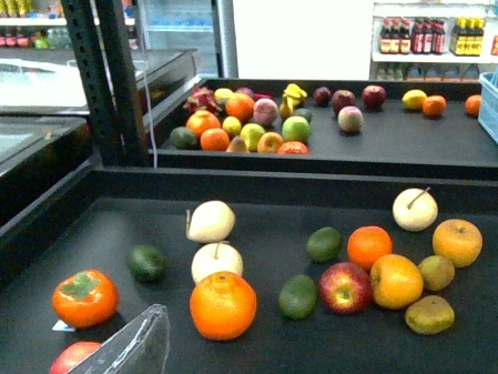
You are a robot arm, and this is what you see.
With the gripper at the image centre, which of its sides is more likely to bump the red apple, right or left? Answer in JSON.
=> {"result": "right"}
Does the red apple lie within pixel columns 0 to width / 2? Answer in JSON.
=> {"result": "no"}
